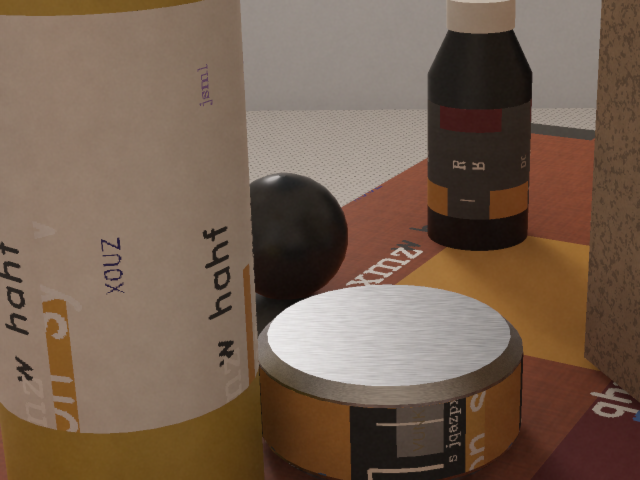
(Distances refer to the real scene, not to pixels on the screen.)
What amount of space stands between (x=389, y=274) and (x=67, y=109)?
0.257 metres

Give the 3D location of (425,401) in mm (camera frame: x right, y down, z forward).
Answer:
(30, 46, 355)

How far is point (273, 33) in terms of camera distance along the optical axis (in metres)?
3.986

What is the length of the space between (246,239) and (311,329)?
0.067 metres

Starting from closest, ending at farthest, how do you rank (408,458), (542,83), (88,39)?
(88,39), (408,458), (542,83)

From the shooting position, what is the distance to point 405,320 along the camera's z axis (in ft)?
1.309

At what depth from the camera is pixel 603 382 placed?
0.430 m

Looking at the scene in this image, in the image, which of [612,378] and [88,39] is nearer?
[88,39]

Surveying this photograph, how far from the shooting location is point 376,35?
3.961 meters

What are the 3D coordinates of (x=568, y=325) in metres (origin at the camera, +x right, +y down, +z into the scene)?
(0.096, 0.033, 0.476)

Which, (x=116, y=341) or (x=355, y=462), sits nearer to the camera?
(x=116, y=341)

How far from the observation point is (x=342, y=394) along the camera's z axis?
357 mm

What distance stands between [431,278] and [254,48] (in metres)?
3.551

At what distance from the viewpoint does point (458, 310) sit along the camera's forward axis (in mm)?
405

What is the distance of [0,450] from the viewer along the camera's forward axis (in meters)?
0.398

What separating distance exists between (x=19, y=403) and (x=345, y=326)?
0.111 metres

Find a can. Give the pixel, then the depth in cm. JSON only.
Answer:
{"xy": [390, 384], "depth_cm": 35.7}

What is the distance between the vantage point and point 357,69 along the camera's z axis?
13.137 feet
